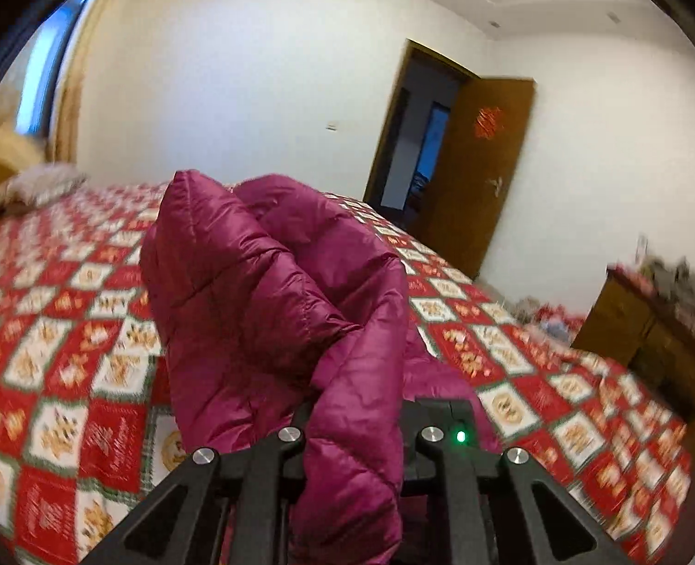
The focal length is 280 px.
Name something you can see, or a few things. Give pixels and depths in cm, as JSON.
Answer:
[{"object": "magenta puffer jacket", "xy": [272, 302], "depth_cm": 11.6}]

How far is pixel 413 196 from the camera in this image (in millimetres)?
4086

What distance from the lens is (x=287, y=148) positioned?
203.3cm

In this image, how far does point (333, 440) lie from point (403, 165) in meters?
4.35

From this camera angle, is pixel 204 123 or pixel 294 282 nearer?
pixel 294 282

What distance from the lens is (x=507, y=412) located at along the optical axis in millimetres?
308

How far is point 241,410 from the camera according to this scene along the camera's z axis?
4.23 inches

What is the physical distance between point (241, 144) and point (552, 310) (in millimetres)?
2527

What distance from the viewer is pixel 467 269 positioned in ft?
7.90

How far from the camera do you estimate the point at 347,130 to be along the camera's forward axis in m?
2.12

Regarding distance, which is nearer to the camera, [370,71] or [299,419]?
[299,419]

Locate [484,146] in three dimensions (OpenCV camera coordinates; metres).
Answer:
(1.192, -1.232, 2.115)

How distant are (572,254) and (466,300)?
155.8cm

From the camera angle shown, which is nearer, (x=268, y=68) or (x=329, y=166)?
(x=268, y=68)

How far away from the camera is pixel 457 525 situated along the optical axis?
0.04m

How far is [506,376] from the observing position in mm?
381

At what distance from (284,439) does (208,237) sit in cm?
9.7

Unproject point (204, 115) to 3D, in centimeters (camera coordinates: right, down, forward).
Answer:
(-105.0, -125.1, 164.3)
